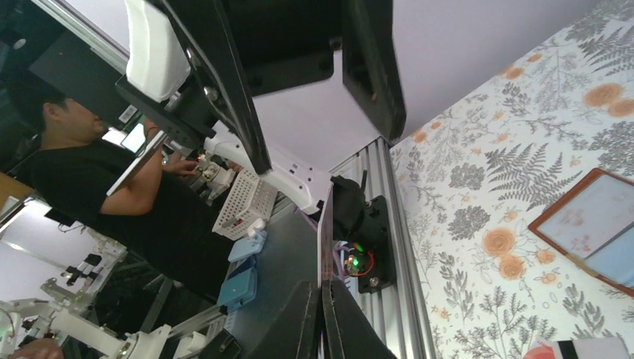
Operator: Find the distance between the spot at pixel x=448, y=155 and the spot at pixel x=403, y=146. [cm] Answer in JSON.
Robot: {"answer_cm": 13.5}
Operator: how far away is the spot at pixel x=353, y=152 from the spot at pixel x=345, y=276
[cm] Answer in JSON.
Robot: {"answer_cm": 36.2}
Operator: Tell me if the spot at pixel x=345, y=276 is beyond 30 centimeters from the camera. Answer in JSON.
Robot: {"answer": true}
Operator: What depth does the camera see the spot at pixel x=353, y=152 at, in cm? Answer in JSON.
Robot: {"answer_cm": 84.3}
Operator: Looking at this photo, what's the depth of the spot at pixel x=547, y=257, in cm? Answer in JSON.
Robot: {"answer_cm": 36.4}
